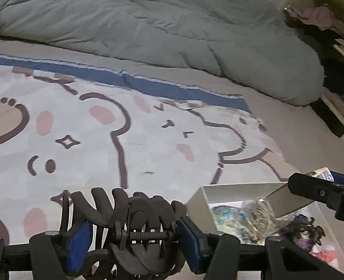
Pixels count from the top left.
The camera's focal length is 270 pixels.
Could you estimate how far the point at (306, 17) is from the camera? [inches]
Close to 49.7 in.
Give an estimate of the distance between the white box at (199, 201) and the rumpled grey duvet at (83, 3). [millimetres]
Around 558 mm, point to point.
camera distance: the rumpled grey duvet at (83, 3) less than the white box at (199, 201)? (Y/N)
N.
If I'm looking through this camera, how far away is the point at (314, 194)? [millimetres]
189 mm.
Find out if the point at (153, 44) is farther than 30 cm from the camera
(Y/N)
Y.
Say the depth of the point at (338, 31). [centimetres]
It's roughly 123.4 cm from the lens.
